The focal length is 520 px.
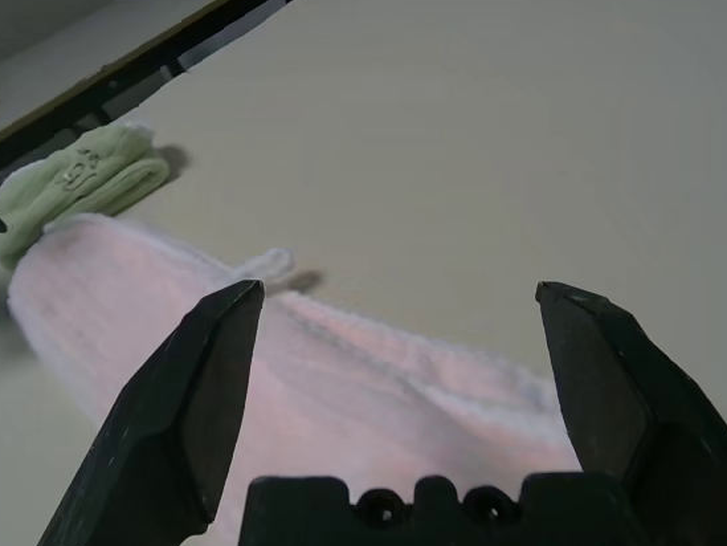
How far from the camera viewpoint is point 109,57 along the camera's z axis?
1.06 metres

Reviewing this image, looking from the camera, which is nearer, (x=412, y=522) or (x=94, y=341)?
(x=412, y=522)

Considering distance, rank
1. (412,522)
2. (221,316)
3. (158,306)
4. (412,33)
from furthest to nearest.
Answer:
(412,33) → (158,306) → (221,316) → (412,522)

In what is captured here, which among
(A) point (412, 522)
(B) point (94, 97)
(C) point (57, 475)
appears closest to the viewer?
(A) point (412, 522)

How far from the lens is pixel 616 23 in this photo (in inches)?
17.16

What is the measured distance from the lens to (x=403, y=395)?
230mm

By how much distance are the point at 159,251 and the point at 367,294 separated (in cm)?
18.8

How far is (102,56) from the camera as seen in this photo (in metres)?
1.11

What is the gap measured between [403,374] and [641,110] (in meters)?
0.24

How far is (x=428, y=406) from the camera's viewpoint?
222 mm

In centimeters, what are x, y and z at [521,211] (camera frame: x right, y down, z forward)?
(8.9, -3.5, 29.7)

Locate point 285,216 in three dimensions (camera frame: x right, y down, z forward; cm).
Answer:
(-5.7, -4.1, 37.4)

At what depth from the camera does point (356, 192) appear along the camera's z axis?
1.203 feet

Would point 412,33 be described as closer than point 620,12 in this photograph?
No

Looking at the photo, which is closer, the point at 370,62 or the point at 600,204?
the point at 600,204

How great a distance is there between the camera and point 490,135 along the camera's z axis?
1.203 feet

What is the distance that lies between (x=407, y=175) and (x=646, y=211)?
0.15 meters

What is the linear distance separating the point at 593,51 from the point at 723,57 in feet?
0.30

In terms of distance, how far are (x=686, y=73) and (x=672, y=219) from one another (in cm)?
15.4

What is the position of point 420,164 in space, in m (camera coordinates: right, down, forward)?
(0.040, -0.076, 0.367)

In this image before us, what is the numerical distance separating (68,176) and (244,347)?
461 millimetres

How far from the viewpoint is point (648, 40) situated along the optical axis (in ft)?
1.30

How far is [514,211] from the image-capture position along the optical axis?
0.30 m
